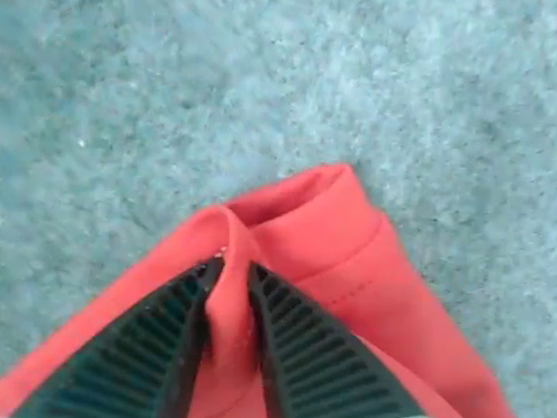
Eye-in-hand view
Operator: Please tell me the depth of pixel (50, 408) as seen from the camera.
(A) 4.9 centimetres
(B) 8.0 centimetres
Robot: (B) 8.0 centimetres
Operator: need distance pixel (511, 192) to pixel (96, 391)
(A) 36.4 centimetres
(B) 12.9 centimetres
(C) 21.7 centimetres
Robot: (B) 12.9 centimetres
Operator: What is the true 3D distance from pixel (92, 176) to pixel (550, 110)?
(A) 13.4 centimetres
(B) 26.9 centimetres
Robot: (A) 13.4 centimetres
